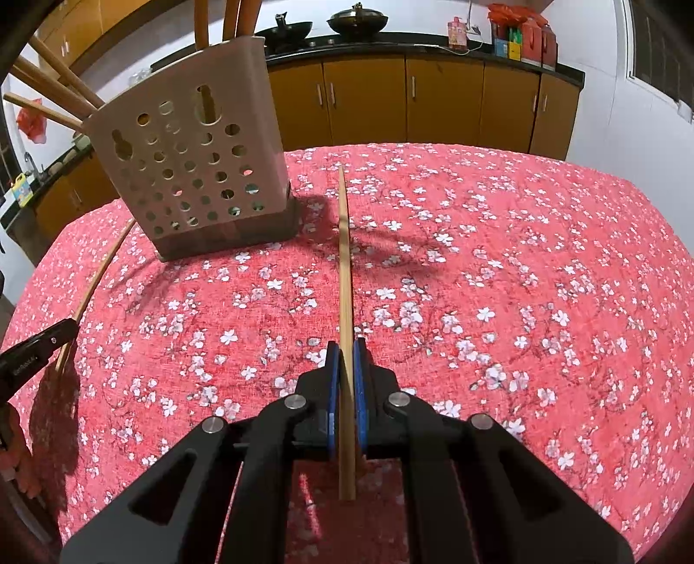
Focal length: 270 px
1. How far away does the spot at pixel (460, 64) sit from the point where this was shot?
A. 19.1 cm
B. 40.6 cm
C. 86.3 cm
C. 86.3 cm
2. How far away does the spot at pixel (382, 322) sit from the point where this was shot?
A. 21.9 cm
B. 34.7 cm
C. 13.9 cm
C. 13.9 cm
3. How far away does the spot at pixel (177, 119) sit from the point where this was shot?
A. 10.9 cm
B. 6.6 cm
A. 10.9 cm
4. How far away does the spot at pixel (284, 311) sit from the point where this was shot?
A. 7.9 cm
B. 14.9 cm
B. 14.9 cm
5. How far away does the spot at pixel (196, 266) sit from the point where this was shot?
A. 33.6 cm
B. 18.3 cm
B. 18.3 cm
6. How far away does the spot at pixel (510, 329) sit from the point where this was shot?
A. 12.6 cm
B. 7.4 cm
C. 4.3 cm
A. 12.6 cm
